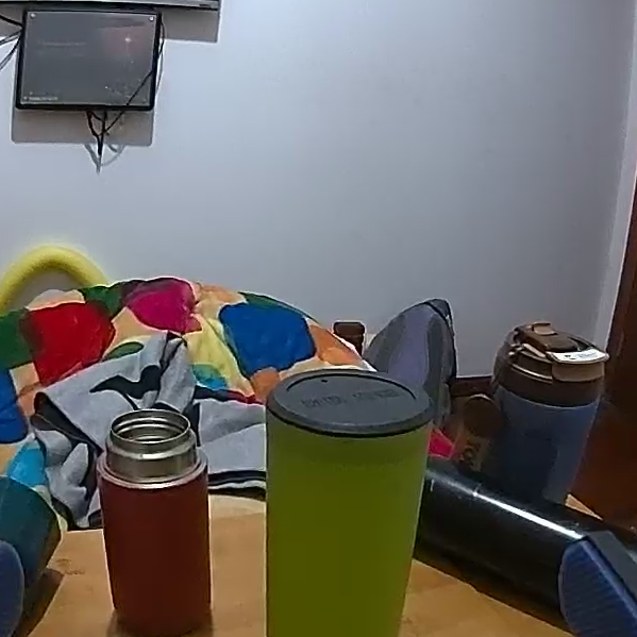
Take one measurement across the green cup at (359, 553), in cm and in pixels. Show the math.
Physical size ≈ 6.1 cm
Endpoints: (265, 541), (412, 561)
Size in pixels = √((412 − 265)² + (561 − 541)²) = 148 px
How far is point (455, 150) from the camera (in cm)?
219.7
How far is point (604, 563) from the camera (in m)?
0.095
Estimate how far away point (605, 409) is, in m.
2.579
